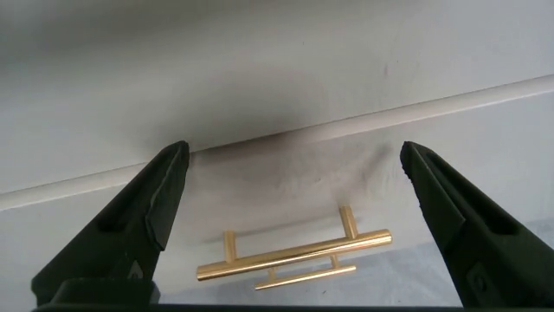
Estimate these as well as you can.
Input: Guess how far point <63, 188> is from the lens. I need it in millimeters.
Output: 147 mm from the camera.
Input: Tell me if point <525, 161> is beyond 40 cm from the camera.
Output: Nope.
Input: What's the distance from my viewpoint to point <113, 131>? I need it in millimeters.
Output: About 127 mm from the camera.
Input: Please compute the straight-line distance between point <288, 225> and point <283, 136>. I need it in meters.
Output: approx 0.086 m
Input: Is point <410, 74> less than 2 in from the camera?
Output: Nope.
